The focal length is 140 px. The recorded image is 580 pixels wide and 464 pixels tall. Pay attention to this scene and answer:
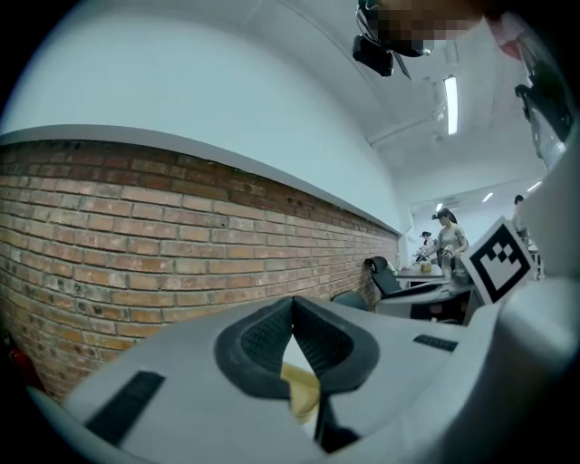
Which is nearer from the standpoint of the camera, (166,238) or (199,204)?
(166,238)

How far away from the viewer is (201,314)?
0.40m

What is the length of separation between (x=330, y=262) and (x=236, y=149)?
0.83 m

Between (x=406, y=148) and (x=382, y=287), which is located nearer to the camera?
(x=382, y=287)

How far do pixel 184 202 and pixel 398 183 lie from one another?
3.93m

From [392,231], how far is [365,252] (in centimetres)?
136.7

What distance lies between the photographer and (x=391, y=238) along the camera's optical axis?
2.23m

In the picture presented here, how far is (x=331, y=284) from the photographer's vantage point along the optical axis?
2.843ft

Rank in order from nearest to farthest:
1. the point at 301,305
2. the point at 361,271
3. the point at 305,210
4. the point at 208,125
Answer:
1. the point at 301,305
2. the point at 208,125
3. the point at 305,210
4. the point at 361,271

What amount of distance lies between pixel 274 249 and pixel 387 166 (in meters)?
3.47

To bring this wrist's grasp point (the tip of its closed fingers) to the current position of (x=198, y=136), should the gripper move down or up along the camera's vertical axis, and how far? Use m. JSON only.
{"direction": "up", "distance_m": 0.365}

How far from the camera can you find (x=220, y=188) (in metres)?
0.51

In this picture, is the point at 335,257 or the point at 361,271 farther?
the point at 361,271

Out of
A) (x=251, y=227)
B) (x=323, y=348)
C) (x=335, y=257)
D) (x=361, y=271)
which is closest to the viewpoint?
(x=323, y=348)

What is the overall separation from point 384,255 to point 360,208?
1.23 meters

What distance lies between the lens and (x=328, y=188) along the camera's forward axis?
0.76 metres

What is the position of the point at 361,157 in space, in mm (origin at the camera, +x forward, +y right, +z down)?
(1326, 789, -837)

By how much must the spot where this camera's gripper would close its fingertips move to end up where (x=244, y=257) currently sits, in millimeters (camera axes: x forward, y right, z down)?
(429, -198, 54)

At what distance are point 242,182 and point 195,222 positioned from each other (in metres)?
0.27

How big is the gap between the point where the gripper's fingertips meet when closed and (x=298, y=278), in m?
0.62

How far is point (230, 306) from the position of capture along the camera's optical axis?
466 millimetres

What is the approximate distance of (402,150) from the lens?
2.18 metres

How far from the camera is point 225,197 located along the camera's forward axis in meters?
0.52

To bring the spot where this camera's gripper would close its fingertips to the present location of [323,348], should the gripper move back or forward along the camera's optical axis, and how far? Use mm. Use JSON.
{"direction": "back", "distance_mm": 39}

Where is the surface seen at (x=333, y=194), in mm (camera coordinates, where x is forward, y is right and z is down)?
(789, 261, -225)

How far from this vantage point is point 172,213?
39.0 centimetres

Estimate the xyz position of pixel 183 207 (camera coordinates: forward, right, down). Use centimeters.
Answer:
(41.5, -38.5, -8.9)
